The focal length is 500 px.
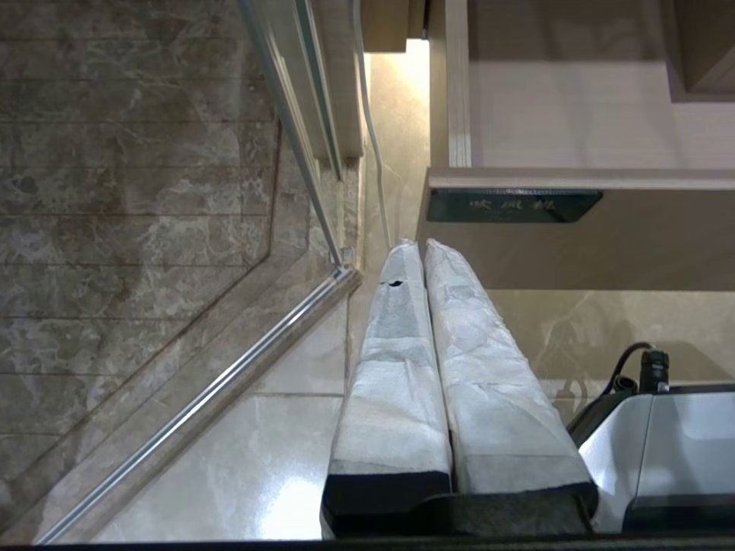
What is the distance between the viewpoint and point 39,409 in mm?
561

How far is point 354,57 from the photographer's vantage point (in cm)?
46.6

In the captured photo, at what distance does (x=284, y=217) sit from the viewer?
0.634m

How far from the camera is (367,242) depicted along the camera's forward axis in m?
0.630

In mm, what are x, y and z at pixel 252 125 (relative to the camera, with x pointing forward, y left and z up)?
(661, 154, 199)

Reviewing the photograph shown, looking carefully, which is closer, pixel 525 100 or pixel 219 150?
pixel 525 100

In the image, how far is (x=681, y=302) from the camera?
1.943ft

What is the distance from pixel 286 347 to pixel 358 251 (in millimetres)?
145

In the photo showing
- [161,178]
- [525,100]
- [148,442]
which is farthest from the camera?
[161,178]

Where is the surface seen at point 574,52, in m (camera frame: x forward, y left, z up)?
(0.467, -0.195, 0.211)

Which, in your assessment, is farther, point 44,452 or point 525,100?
point 44,452

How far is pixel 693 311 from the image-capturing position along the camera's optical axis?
591 mm

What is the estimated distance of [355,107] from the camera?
0.533 metres

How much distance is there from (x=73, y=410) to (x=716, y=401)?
63.8cm

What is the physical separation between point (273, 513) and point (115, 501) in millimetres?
171

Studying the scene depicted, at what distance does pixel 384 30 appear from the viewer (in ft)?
1.597

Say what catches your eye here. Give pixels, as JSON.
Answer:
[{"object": "small dark oblong label", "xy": [511, 204]}]

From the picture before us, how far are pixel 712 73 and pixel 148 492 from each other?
2.289 feet
